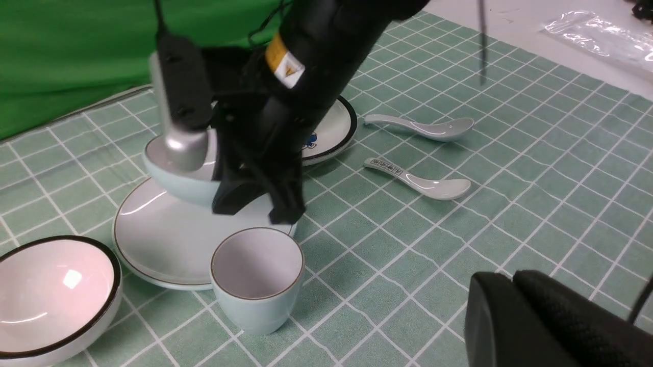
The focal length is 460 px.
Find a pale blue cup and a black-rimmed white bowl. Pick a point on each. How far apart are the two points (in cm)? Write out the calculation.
Pale blue cup: pixel (255, 265), depth ≈ 40.2 cm
Black-rimmed white bowl: pixel (45, 296), depth ≈ 38.2 cm
Difference in the image plane ≈ 17.1 cm
Depth difference = 40.2 - 38.2 = 2.0 cm
Straight-line distance = √(difference in the image plane² + depth difference²) = √(17.1² + 2.0²) = 17.2 cm
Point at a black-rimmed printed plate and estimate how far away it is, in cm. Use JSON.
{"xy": [331, 132], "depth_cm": 60.2}
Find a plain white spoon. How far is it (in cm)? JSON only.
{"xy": [423, 128], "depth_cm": 62.0}
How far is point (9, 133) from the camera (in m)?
0.572
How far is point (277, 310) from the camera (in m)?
0.351
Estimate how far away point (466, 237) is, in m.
0.490
